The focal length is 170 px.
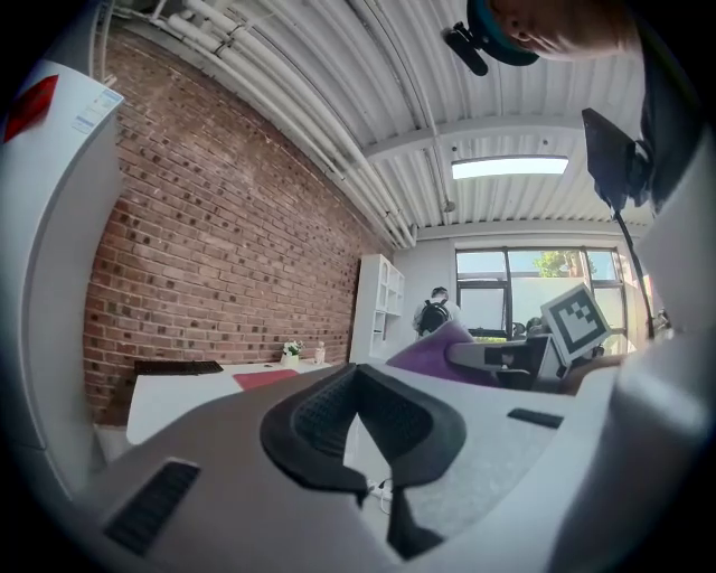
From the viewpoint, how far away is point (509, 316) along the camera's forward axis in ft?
7.393

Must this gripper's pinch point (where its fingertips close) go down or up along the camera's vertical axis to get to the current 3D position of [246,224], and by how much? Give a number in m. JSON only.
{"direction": "up", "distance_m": 0.439}

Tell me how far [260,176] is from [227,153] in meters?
0.274

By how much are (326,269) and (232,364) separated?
3.635 ft

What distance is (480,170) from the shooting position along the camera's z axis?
1179mm

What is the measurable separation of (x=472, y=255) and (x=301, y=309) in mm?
3125

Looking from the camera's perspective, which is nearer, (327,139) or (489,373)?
(489,373)

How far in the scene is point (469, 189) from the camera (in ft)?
6.247

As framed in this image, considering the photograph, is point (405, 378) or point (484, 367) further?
point (484, 367)

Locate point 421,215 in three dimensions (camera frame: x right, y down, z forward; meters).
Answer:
(1.127, -1.175, 2.667)

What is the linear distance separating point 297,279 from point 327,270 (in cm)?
38.2

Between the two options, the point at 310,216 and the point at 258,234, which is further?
the point at 310,216

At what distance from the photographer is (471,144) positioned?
1268 millimetres

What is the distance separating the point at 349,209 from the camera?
1.970m

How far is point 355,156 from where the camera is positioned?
4.256ft

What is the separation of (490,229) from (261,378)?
3.530 m

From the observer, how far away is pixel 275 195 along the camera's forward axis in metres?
1.117

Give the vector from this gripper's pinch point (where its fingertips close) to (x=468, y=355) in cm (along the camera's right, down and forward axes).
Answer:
(13.1, 3.5, 6.6)

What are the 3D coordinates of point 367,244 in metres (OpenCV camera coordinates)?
(0.174, -0.564, 2.364)

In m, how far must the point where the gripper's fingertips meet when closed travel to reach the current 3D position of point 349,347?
1.983

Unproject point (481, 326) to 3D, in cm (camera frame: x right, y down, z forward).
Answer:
(222.3, 74.5, 252.7)

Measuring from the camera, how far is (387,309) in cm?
215.0

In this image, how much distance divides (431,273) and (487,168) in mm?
1928

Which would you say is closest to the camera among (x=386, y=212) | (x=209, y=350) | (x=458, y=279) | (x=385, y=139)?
(x=209, y=350)

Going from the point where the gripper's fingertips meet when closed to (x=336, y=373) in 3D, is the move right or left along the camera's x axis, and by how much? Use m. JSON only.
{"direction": "left", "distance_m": 0.020}

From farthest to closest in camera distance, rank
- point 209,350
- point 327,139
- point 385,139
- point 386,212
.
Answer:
point 386,212 > point 385,139 > point 327,139 > point 209,350

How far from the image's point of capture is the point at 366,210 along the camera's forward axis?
2.175m
